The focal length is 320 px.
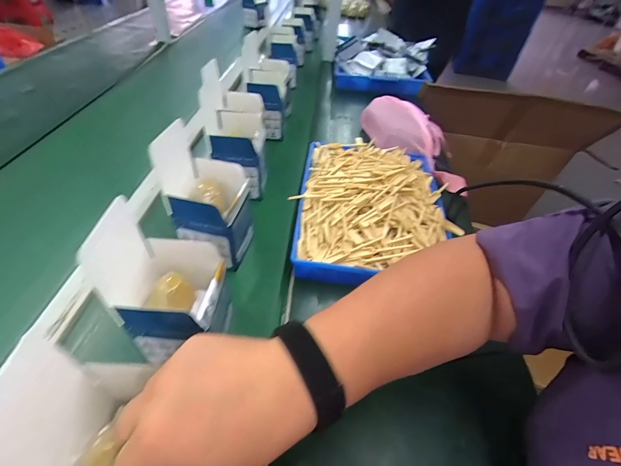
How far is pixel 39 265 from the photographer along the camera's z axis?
76.1cm

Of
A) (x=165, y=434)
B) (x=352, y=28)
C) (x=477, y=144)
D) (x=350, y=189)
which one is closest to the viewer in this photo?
(x=165, y=434)

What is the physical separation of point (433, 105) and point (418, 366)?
88.4cm

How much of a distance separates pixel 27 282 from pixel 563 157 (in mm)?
1626

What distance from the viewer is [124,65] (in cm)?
94.3

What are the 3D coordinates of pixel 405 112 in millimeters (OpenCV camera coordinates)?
(214, -271, 720)

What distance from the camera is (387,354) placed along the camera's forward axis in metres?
0.245

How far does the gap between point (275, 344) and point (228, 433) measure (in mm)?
57

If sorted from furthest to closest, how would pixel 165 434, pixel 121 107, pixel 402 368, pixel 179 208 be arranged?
1. pixel 121 107
2. pixel 179 208
3. pixel 402 368
4. pixel 165 434

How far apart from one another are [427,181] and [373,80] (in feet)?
1.653

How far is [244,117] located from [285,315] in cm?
34.0

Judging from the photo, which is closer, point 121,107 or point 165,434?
point 165,434

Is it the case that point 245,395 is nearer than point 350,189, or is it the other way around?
point 245,395

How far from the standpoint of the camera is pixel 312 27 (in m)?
1.172

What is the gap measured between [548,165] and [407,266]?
117.5 cm

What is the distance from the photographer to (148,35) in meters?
1.131

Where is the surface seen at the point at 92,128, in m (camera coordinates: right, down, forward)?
(-0.512, -0.245, 0.749)

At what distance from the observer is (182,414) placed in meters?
0.181

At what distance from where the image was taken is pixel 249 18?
53.75 inches

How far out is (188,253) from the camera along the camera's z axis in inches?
13.49

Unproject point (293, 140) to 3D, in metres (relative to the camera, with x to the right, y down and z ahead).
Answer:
(-0.046, -0.252, 0.872)

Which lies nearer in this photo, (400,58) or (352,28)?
(400,58)

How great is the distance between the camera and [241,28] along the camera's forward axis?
1.423 metres
